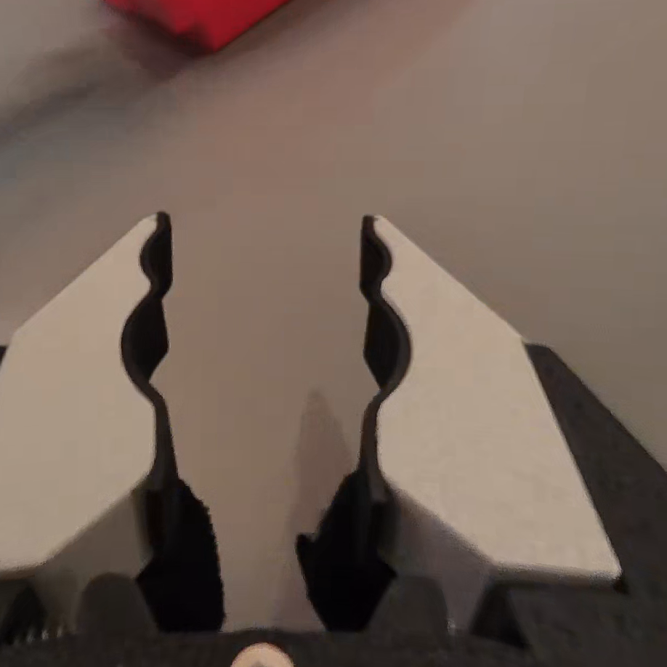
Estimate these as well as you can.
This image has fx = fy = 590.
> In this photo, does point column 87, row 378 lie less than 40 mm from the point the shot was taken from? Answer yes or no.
No.
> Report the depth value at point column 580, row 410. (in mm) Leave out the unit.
86
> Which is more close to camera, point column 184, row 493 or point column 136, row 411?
point column 136, row 411
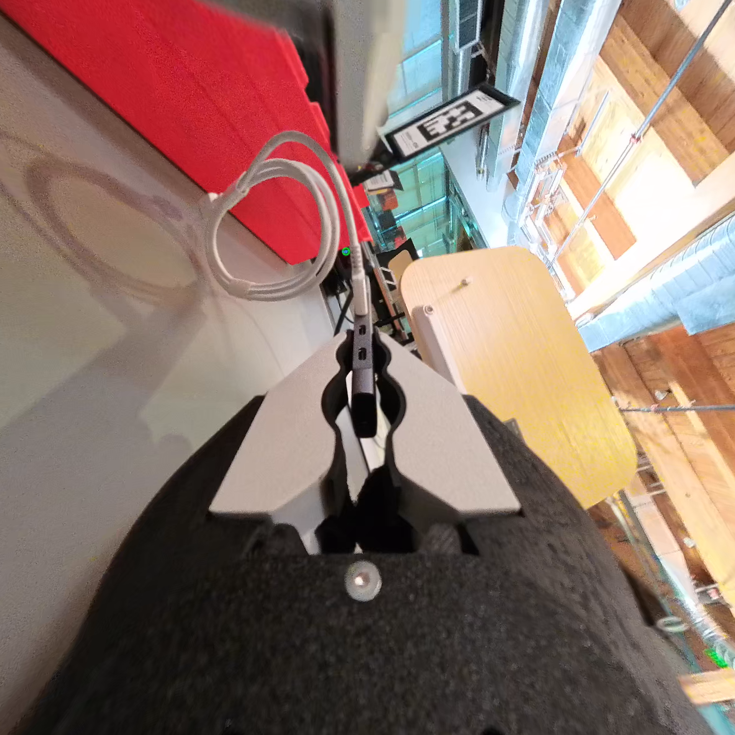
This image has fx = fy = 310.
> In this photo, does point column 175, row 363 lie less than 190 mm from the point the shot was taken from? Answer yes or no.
Yes.
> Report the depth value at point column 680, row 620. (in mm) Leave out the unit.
4712
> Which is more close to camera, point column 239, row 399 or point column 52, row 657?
point column 52, row 657
